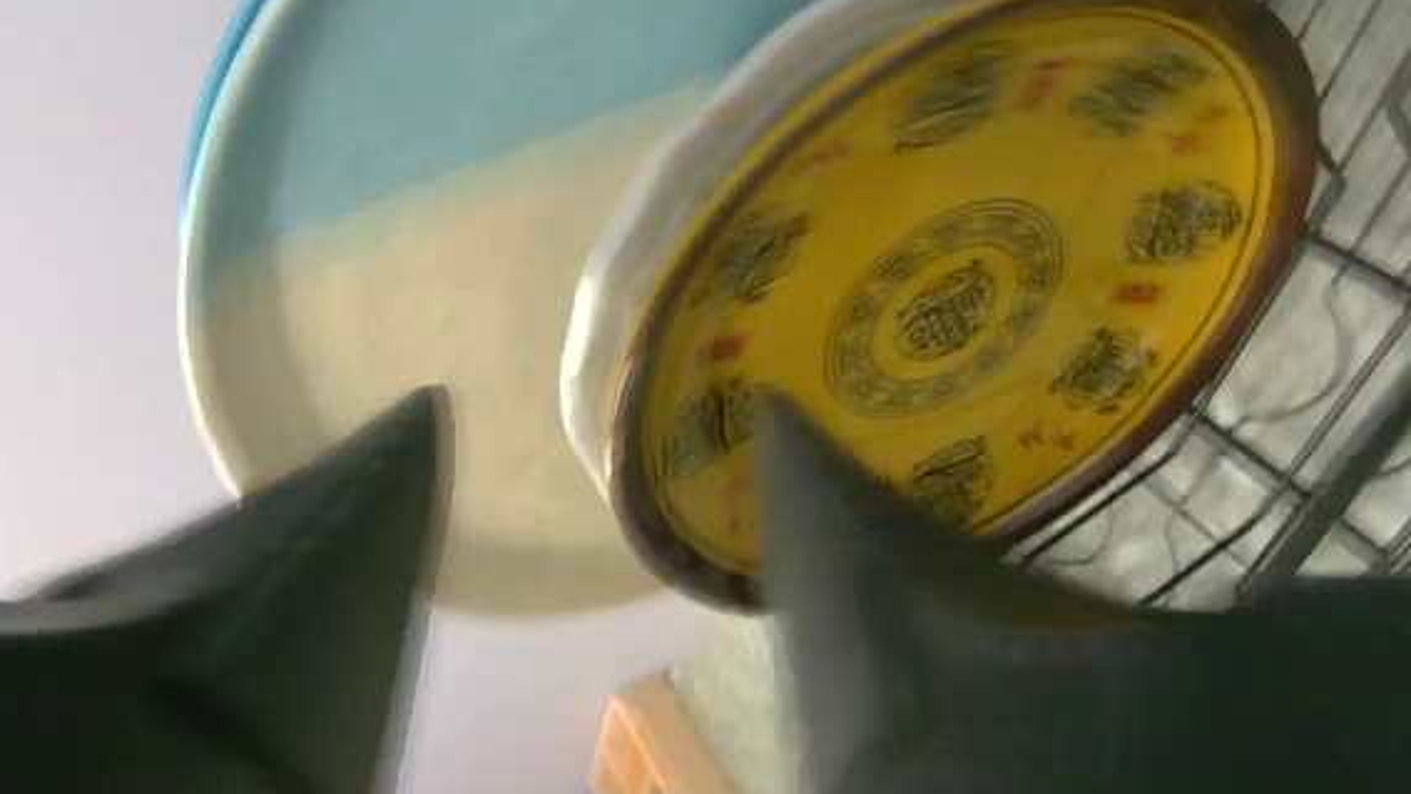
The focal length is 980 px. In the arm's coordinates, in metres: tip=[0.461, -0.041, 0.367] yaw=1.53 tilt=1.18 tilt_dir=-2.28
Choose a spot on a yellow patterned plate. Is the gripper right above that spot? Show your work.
Yellow patterned plate: at (1009, 235)
Spot straight below the gripper: (1173, 301)
Offset right in the picture ~ -0.009 m
Offset up in the picture ~ 0.017 m
Picture right, in the arm's axes = (cos(yaw), sin(yaw)) = (cos(1.53), sin(1.53)) = (0.041, 0.999)
Picture up, in the arm's axes = (-sin(yaw), cos(yaw)) = (-0.999, 0.041)
Move = offset right * picture right + offset up * picture up = -0.009 * (0.041, 0.999) + 0.017 * (-0.999, 0.041) = (-0.017, -0.008) m
Goal = tip + move = (0.461, -0.041) + (-0.017, -0.008) = (0.444, -0.049) m
Length of the move = sqrt((-0.017)**2 + (-0.008)**2) = 0.019 m
Lined up (within 0.02 m)? 0.019 < 0.02, so yes
